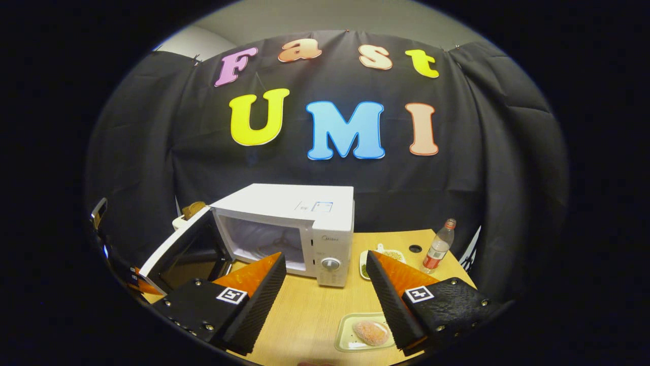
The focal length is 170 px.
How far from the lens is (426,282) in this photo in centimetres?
7.4

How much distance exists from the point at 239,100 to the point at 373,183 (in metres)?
0.80

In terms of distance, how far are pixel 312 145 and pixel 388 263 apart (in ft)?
2.08

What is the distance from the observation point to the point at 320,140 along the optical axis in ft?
2.19

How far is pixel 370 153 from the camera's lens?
0.66 meters

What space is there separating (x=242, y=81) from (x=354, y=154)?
73.7cm

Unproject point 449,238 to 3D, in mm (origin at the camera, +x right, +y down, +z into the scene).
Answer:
(337, 160, 324)

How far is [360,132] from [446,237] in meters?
0.55

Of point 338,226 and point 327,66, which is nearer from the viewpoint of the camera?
point 338,226

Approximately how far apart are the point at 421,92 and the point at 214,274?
1.15 m

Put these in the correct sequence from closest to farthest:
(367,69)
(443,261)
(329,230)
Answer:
(329,230), (443,261), (367,69)

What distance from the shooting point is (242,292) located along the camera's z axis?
6.7cm

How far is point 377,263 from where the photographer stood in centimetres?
11.8

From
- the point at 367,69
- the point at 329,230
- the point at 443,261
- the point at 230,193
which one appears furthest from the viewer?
the point at 230,193

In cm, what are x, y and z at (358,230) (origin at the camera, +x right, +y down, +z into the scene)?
(15.8, 24.5, 75.3)

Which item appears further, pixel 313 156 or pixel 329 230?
pixel 313 156

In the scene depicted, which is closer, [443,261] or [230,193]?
[443,261]

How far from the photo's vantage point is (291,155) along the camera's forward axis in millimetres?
694

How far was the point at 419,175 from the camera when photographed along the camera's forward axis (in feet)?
2.15

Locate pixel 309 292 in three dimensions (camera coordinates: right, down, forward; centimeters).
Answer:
(-4.7, 33.5, 36.2)

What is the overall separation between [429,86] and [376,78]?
11.40 inches

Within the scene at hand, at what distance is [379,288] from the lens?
9.7cm

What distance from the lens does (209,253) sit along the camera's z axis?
34.4cm
